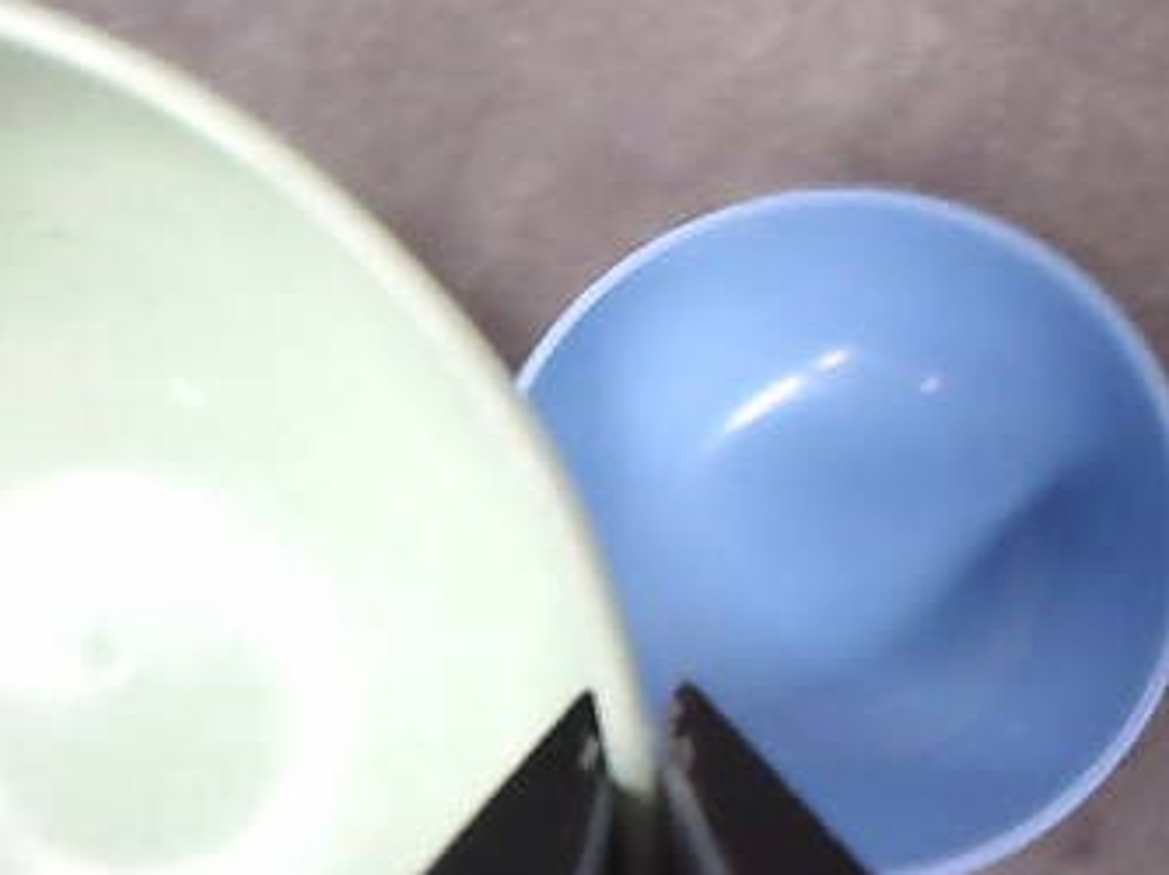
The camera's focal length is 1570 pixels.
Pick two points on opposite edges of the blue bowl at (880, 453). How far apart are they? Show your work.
Physical size ≈ 13.3 cm
Edge pixels: (770, 197), (1031, 839)
Size in pixels = √((1031 − 770)² + (839 − 197)²) = 693 px
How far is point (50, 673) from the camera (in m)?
0.172
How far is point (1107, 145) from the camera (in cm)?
36.2
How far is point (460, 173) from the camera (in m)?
0.395
